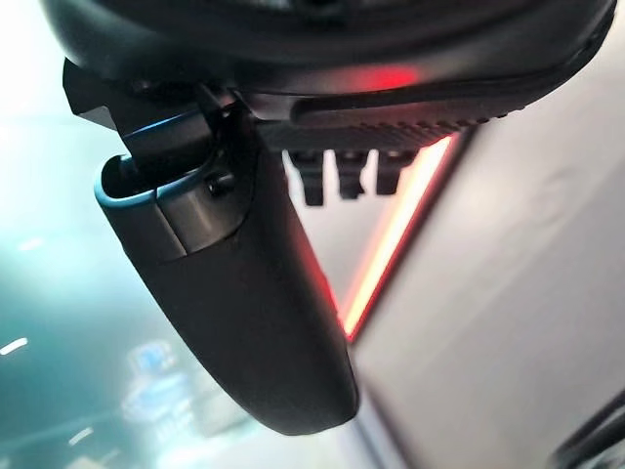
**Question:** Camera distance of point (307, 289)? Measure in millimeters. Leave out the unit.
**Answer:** 75

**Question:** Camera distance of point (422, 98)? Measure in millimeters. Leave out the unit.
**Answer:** 57

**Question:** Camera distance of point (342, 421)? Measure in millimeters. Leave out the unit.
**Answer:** 99

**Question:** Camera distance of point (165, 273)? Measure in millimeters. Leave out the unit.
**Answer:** 62

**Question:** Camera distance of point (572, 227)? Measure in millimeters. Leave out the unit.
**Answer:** 615

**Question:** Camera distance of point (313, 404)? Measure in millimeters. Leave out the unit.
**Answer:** 89

